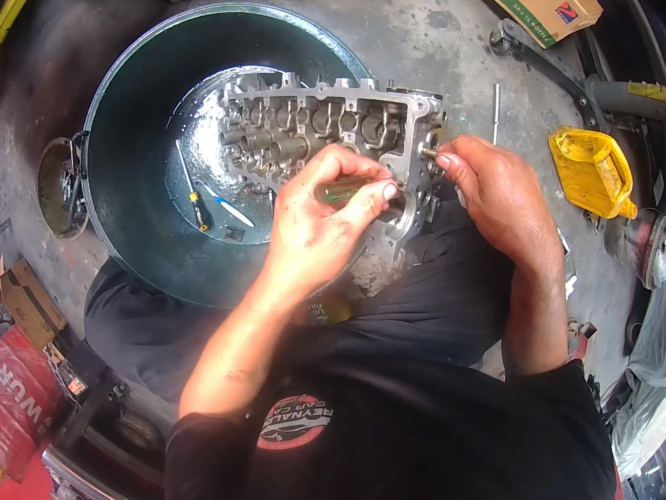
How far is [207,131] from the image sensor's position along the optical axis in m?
0.575

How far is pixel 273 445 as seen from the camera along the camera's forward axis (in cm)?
18.9

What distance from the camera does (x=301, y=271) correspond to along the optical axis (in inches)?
8.18

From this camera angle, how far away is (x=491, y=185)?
0.188m

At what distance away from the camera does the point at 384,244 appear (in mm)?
299

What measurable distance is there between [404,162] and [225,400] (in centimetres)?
30.3

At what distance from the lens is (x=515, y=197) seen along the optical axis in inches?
7.10

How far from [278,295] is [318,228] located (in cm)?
6.2

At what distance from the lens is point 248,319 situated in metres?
0.228

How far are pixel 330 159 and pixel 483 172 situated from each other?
124mm

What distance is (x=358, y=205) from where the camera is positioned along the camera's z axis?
0.667ft

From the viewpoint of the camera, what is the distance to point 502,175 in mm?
183

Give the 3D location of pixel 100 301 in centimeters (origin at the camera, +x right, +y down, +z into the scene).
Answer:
(-36.4, 7.9, 31.4)

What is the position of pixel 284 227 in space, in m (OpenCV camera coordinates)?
(-0.036, -0.016, 0.199)

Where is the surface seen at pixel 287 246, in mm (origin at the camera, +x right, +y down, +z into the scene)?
(-33, -3, 203)
